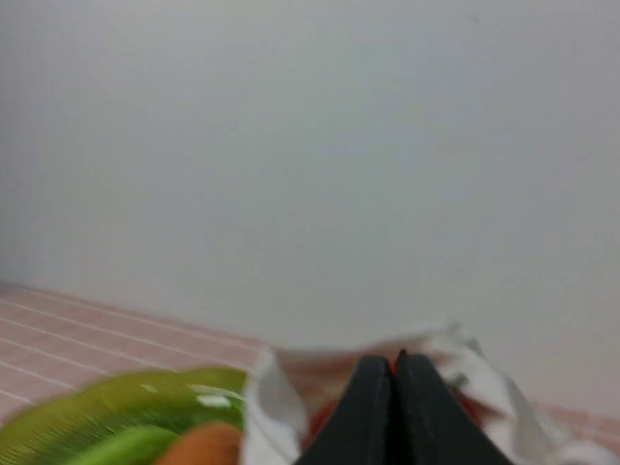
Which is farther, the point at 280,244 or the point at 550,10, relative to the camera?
the point at 280,244

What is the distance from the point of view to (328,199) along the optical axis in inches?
24.07

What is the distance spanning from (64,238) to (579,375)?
2.524ft

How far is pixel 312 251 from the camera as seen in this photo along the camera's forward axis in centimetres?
63.7

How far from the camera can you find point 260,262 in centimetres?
67.1

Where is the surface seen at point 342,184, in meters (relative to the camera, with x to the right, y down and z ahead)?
(0.031, -0.046, 0.599)

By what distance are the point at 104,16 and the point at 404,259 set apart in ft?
1.31

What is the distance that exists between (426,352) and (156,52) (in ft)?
1.41

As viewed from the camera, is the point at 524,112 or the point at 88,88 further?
the point at 88,88

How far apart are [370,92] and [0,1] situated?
0.45 metres

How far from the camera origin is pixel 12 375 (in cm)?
63.7

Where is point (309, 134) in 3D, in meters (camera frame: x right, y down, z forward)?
(-0.001, -0.094, 0.600)

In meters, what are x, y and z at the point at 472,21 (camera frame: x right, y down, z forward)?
(0.130, -0.170, 0.498)

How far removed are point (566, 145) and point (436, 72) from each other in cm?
12.3

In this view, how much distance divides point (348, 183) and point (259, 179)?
0.10 m

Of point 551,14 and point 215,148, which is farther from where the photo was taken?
point 215,148

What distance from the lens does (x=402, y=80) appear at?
21.30 inches

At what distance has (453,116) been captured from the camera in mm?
528

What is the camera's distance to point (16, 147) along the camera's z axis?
2.580 ft

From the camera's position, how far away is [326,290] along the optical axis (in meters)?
0.64

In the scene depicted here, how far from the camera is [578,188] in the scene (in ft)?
1.63
